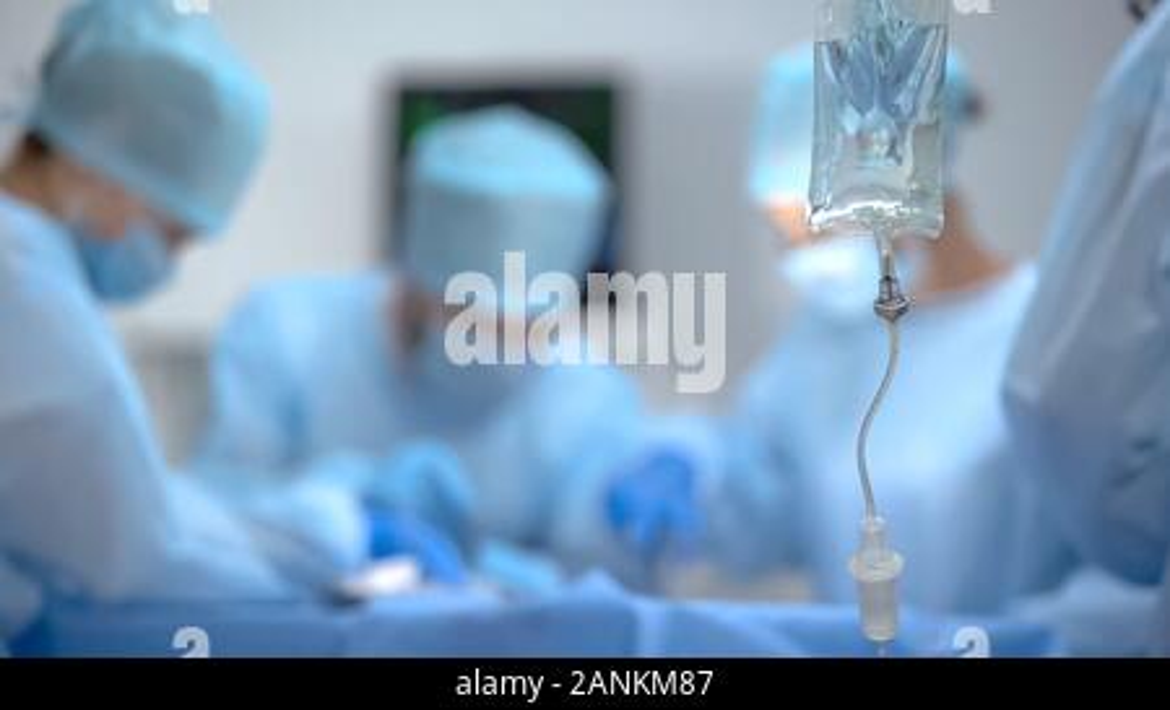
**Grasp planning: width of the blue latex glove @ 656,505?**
0.4 ft.

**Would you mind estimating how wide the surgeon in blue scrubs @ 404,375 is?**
1.6 ft.

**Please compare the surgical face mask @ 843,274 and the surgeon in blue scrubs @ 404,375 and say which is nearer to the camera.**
The surgical face mask.

